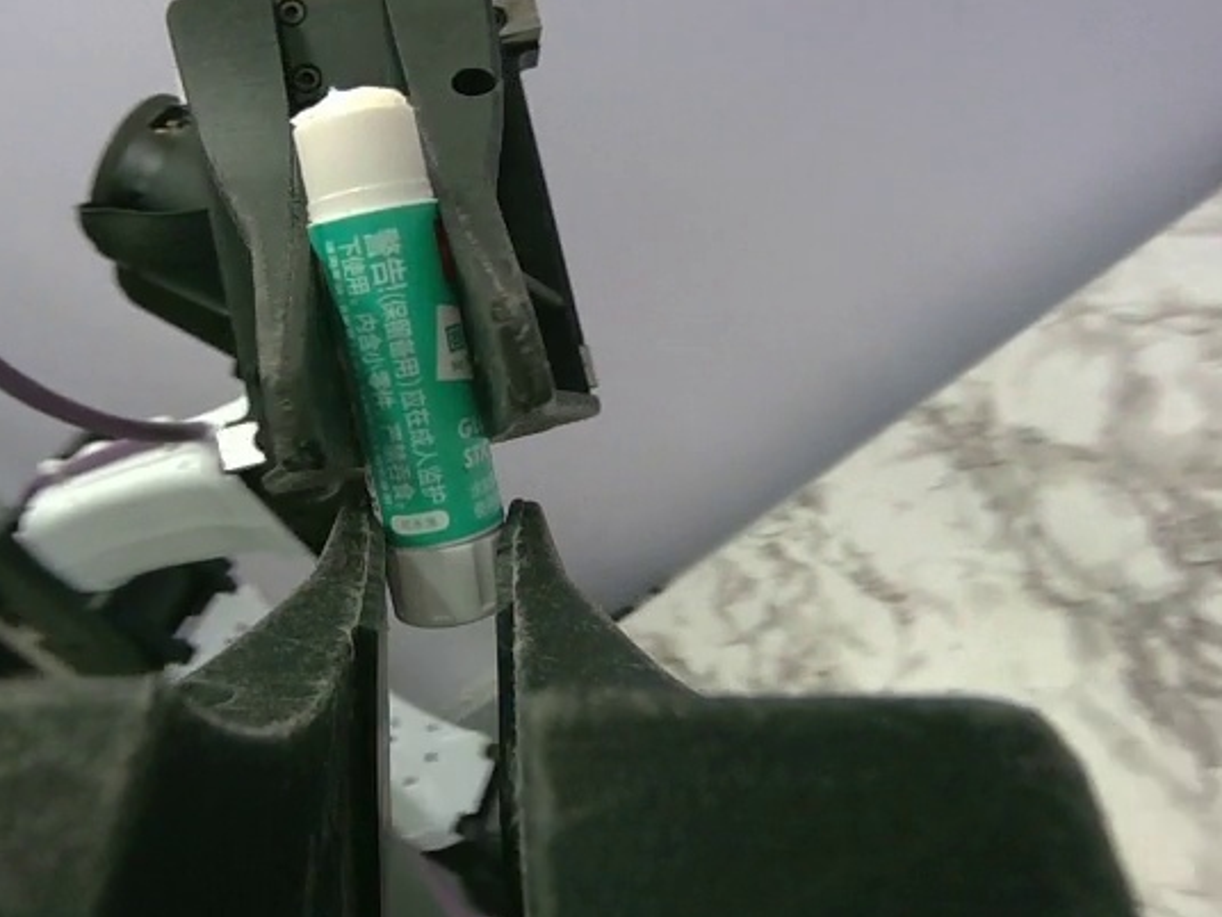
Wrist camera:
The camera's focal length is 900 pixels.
object width the green-and-white glue stick = 16 mm
the green-and-white glue stick real-world length = 76 mm
